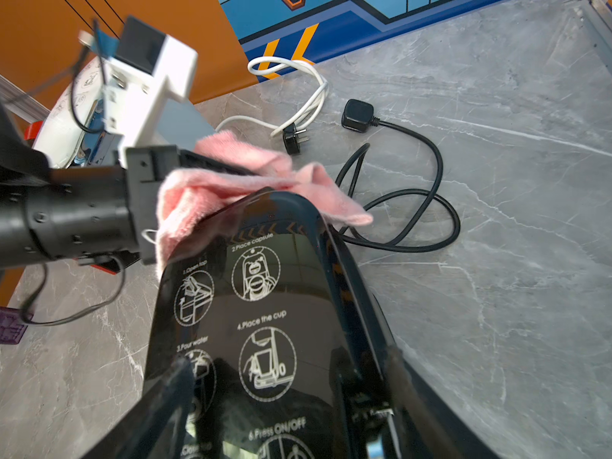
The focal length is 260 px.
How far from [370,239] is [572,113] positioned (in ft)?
0.948

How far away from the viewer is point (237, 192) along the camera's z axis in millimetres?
159

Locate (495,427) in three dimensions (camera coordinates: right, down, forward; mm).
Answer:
(173, 168, 250)

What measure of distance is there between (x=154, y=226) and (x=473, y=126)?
0.419 metres

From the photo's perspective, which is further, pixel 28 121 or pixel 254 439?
pixel 28 121

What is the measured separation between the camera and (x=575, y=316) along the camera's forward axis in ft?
0.869

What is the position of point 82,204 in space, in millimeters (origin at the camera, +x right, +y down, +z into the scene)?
(-138, -14, 151)

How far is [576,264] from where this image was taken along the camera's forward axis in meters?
0.280

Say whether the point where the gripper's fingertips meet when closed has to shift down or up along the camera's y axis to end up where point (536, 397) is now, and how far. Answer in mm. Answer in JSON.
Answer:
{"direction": "down", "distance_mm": 94}

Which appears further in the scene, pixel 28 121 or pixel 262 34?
pixel 28 121

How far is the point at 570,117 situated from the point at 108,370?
2.422ft

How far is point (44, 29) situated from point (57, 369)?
0.632m

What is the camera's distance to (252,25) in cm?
50.0

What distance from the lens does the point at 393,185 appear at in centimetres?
37.5

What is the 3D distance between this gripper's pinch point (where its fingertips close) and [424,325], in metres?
0.248

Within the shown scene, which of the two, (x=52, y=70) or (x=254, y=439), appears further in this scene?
(x=52, y=70)

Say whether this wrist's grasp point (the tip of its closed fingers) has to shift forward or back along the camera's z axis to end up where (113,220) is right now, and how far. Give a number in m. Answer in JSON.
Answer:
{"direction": "forward", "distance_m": 0.062}

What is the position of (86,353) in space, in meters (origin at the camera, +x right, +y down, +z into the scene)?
(-0.382, 0.200, 0.428)

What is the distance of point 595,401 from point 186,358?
1.118 feet

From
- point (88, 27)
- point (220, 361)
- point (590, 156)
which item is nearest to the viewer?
point (220, 361)

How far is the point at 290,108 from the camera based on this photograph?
50.9cm

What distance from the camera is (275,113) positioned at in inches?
20.39

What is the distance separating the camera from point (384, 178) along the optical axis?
38.3 cm

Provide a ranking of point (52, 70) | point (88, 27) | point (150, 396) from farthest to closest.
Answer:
1. point (52, 70)
2. point (88, 27)
3. point (150, 396)

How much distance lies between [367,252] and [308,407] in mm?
280

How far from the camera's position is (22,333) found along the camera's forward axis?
49.7 cm

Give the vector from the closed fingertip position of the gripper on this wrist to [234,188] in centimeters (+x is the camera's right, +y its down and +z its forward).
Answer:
(-3.9, -7.3, 6.0)
